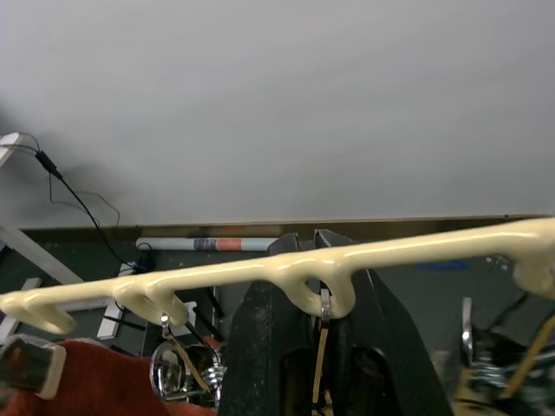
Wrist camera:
Subtracting the depth of the spot at pixel x=319, y=399 from that of the spot at pixel x=191, y=251 gives 1135 millimetres.
The z-distance from the camera to the spot at pixel x=368, y=261 is 60 millimetres.
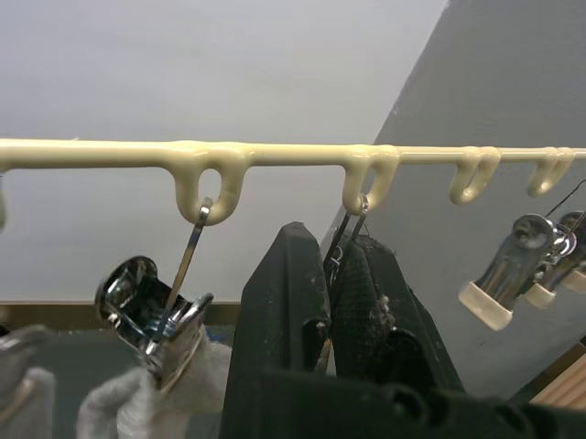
The z-distance from the camera to the spot at pixel x=288, y=261 is 77 millimetres.
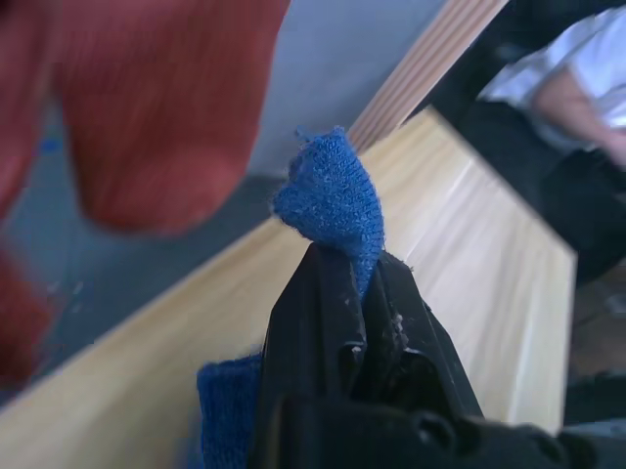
The z-distance from the camera to the spot at pixel x=594, y=85 is 967 millimetres.
